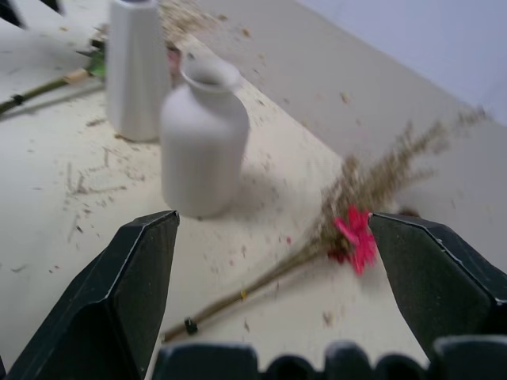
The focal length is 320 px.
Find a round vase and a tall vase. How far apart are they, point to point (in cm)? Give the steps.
Round vase: at (203, 142), depth ≈ 24.4 cm
Tall vase: at (137, 68), depth ≈ 30.5 cm
Gap in the image plane ≈ 11.0 cm
Depth gap = 30.5 - 24.4 = 6.1 cm
Total distance = sqrt(gap in the image plane^2 + depth gap^2) = sqrt(11.0^2 + 6.1^2) = 12.6 cm
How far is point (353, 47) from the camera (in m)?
0.71
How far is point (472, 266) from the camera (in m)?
0.07
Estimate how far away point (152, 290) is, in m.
0.08
